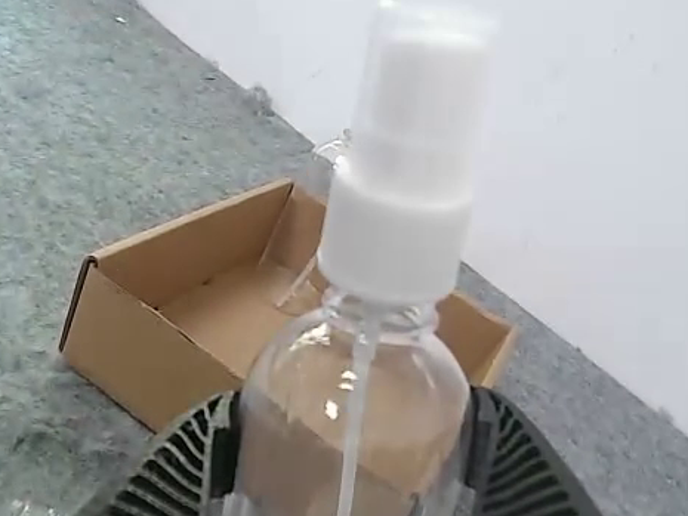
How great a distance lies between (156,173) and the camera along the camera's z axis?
40.3 cm

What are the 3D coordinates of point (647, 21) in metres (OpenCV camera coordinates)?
(0.178, -0.139, 0.397)

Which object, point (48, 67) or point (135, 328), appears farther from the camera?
point (48, 67)

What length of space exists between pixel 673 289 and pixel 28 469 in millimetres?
374

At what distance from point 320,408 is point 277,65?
0.47 meters

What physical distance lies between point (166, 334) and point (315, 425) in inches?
5.35

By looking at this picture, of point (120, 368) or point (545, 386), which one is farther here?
point (545, 386)

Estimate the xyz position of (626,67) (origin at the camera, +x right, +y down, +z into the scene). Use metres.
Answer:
(0.171, -0.116, 0.408)

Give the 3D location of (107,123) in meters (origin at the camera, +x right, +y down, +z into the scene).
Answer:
(-0.149, -0.085, 0.426)

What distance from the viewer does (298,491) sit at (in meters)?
0.12

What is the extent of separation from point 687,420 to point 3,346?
15.84 inches

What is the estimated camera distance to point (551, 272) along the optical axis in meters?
0.46

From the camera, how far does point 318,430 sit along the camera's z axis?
0.11 meters

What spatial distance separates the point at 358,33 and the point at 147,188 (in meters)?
0.21

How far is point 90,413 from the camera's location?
254mm

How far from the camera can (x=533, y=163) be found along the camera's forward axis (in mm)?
451

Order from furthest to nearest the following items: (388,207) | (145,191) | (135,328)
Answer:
(145,191) → (135,328) → (388,207)

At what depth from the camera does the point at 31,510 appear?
217 mm

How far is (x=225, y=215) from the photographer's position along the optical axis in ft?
1.02

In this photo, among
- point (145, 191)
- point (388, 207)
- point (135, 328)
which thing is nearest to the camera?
point (388, 207)

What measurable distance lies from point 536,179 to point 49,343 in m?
0.32

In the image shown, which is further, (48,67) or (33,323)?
(48,67)

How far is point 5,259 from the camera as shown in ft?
1.00
